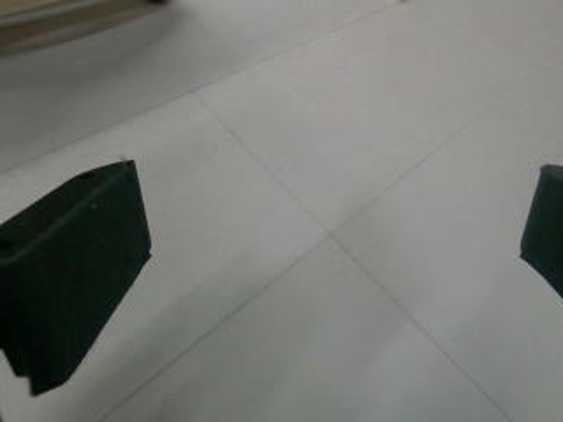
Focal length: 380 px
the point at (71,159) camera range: 15.2 cm
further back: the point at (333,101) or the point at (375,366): the point at (333,101)
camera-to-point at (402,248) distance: 15.0 cm
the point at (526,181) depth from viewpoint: 17.9 cm
